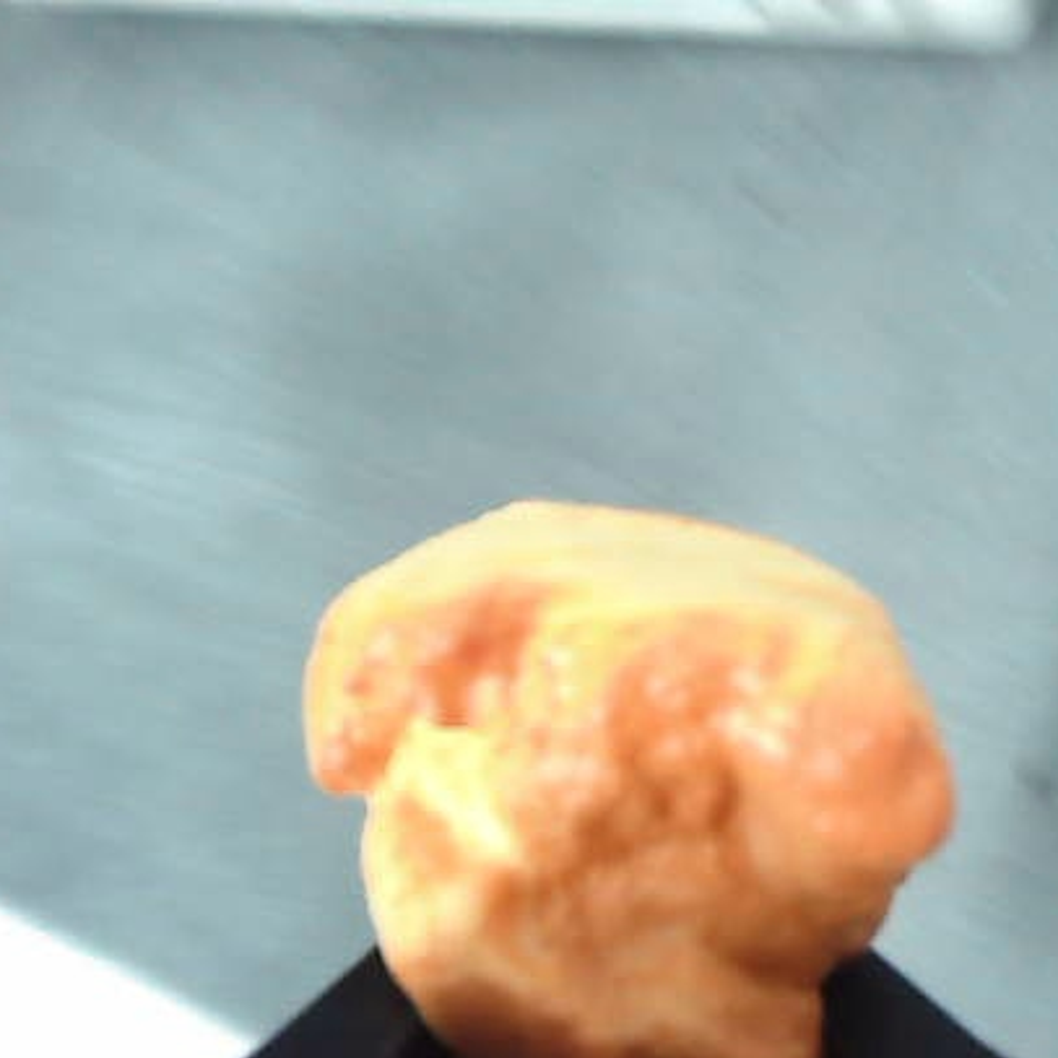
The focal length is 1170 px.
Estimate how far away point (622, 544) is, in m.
0.10
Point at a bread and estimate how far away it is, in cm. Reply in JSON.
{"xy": [635, 739], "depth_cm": 7.8}
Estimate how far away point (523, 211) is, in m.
0.36
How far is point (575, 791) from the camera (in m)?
0.08
